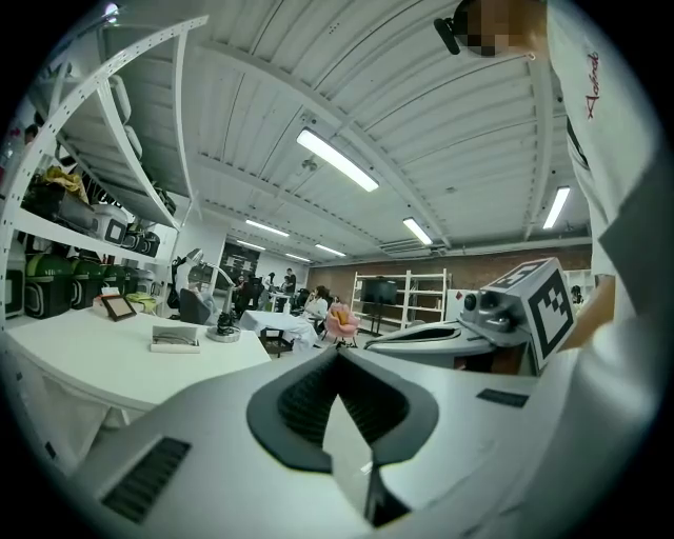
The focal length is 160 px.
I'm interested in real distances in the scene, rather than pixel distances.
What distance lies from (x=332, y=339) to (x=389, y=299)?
2.036 metres

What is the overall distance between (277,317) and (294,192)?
2.377m

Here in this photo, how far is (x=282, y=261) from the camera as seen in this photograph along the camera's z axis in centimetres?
509.3

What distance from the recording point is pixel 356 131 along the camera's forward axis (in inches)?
55.47

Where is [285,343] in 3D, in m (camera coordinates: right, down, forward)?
(-0.617, 0.960, 1.806)

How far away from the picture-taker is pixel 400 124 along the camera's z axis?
4.362 ft

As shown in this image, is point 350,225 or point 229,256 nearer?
point 350,225

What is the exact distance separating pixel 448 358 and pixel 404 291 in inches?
174.98

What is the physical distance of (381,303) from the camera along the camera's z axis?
444.7 cm

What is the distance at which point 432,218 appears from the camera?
2.727 meters

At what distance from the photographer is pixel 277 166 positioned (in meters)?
2.290

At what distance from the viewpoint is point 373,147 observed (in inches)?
62.27

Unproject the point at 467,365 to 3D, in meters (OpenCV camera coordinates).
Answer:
(0.101, 0.077, 0.090)

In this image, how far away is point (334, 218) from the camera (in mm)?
3645

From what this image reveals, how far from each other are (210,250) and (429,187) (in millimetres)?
5693

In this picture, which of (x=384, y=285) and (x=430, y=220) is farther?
(x=384, y=285)

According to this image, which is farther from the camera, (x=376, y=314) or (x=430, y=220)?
(x=376, y=314)

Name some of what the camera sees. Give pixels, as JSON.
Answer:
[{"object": "case", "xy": [174, 337]}]
